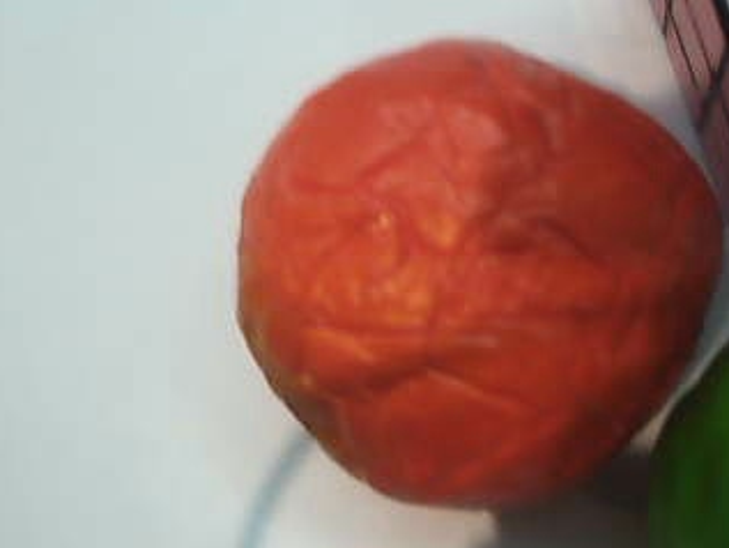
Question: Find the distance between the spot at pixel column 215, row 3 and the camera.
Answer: Roughly 8.7 in

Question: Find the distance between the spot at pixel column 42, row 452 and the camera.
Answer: Roughly 8.7 in

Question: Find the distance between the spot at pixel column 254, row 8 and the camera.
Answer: Roughly 8.6 in

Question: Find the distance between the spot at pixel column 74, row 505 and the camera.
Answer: Roughly 8.6 in

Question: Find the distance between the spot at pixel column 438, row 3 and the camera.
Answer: Roughly 8.3 in

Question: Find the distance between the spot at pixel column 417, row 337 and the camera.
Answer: Roughly 5.5 in

